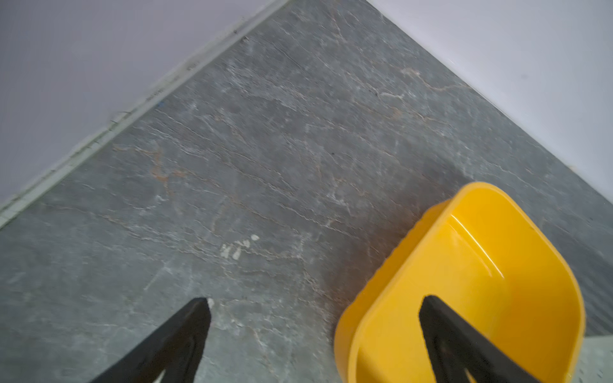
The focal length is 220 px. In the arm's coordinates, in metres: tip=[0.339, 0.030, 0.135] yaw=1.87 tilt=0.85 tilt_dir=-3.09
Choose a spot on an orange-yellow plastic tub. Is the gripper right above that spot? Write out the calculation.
Orange-yellow plastic tub: at (475, 256)
Going straight down, the gripper lands at: (274, 291)
Gap right in the image ~ 0.247 m
Gap up in the image ~ 0.032 m
Image right, in the arm's axes = (cos(yaw), sin(yaw)) = (cos(1.87), sin(1.87)) = (-0.295, 0.956)
Image up, in the arm's axes = (-sin(yaw), cos(yaw)) = (-0.956, -0.295)
Move = gap right * image right + gap up * image up = 0.247 * (-0.295, 0.956) + 0.032 * (-0.956, -0.295) = (-0.103, 0.227) m
Target = tip + move = (0.339, 0.030) + (-0.103, 0.227) = (0.236, 0.257) m
Length of the move = sqrt((-0.103)**2 + 0.227**2) = 0.249 m
Lined up (within 0.02 m)? 0.249 >= 0.02, so no
